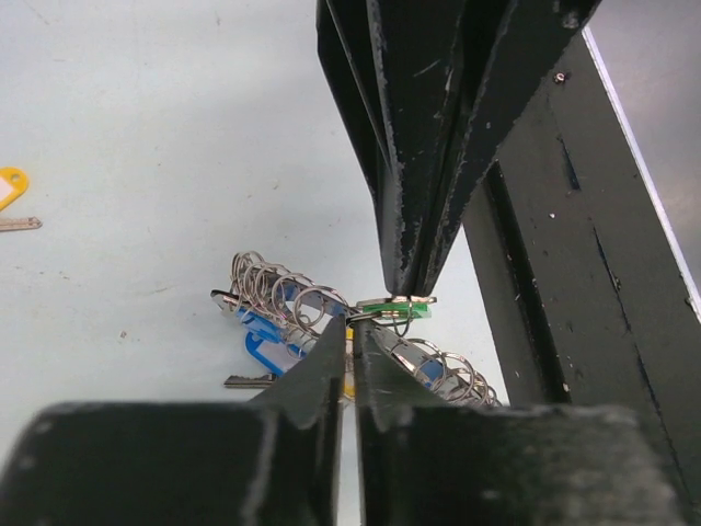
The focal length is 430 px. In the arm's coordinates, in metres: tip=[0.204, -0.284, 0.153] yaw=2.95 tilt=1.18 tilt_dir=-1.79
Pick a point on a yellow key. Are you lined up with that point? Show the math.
Yellow key: at (13, 180)
Spot straight below the gripper: (335, 356)
Offset right in the image ≈ -0.231 m
Offset up in the image ≈ 0.122 m
Image right, in the arm's axes = (cos(yaw), sin(yaw)) = (cos(2.95), sin(2.95)) = (-0.982, 0.190)
Image up, in the arm's axes = (-sin(yaw), cos(yaw)) = (-0.190, -0.982)
Move = offset right × image right + offset up × image up = -0.231 × (-0.982, 0.190) + 0.122 × (-0.190, -0.982) = (0.204, -0.164) m
New position = tip + move = (0.204, -0.284) + (0.204, -0.164) = (0.408, -0.448) m
Length of the move = √(0.204² + (-0.164)²) = 0.262 m
Lined up (within 0.02 m)? 0.262 ≥ 0.02, so no
